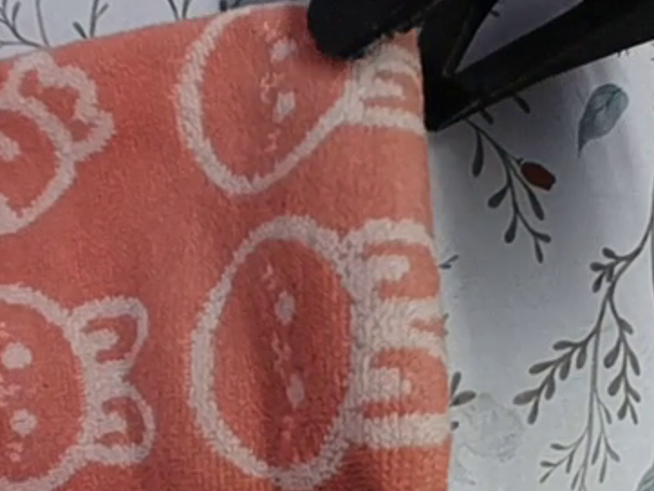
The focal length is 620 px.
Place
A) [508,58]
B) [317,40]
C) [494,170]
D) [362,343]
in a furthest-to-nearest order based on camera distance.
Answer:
[494,170], [508,58], [317,40], [362,343]

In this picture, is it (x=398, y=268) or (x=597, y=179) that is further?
(x=597, y=179)

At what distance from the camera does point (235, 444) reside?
0.112 metres

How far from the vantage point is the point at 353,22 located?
116 mm

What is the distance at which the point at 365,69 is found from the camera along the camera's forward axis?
120mm

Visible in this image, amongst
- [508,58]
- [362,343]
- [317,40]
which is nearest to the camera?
[362,343]

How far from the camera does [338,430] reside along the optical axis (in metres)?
0.097

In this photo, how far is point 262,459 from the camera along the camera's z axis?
4.30 inches

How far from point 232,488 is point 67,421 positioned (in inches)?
1.70

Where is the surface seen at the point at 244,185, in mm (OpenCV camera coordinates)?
(-17, -12, 126)

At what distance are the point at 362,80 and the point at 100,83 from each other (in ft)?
0.209

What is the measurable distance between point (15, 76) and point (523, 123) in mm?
139

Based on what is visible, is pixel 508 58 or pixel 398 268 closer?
pixel 398 268

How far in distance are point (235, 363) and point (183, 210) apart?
0.118ft

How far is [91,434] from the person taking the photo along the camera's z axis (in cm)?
12.5

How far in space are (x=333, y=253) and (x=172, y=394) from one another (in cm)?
4.6

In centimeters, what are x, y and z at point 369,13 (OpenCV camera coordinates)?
(0.8, -4.5, 11.4)

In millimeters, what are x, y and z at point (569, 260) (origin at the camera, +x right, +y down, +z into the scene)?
(66, 5, 159)

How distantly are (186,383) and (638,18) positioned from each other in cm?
13.3

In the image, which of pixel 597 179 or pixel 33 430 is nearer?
pixel 33 430

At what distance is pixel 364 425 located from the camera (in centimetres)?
9.2

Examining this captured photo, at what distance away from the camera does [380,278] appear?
10.0 centimetres

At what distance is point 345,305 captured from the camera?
0.332 feet
